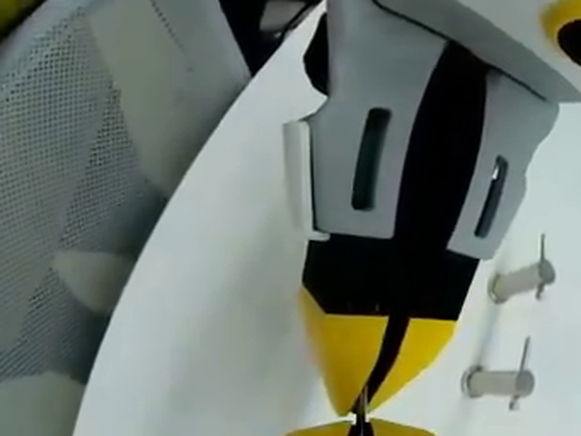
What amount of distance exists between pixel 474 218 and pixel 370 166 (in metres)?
0.039

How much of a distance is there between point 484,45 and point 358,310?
7.9 cm

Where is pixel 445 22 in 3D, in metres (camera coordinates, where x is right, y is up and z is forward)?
(0.034, 0.048, 0.071)

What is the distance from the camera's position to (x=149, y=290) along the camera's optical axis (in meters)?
0.248

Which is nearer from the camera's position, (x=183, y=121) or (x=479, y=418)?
(x=479, y=418)

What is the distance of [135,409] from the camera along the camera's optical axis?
0.213 m

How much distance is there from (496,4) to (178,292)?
0.248m

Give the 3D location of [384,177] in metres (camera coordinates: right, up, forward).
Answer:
(0.024, 0.010, 0.089)

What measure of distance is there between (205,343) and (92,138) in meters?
0.168

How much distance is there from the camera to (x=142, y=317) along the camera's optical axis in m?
0.239

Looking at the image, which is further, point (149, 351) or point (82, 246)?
point (82, 246)

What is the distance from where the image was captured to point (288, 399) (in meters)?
0.224

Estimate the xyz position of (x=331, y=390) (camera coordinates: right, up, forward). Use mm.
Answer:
(12, -55, 105)

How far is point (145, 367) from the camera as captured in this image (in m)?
0.226

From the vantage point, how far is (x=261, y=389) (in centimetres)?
22.6

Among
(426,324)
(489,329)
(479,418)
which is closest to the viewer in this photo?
(426,324)

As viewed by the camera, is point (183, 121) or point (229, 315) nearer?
point (229, 315)

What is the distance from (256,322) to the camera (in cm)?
24.4

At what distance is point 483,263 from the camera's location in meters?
0.272

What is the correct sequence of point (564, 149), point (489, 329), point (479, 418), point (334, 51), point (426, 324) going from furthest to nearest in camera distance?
point (564, 149) → point (489, 329) → point (479, 418) → point (426, 324) → point (334, 51)

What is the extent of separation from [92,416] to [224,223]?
0.588ft

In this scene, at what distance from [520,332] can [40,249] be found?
38.6 centimetres

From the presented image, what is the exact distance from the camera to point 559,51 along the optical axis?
0.059 metres
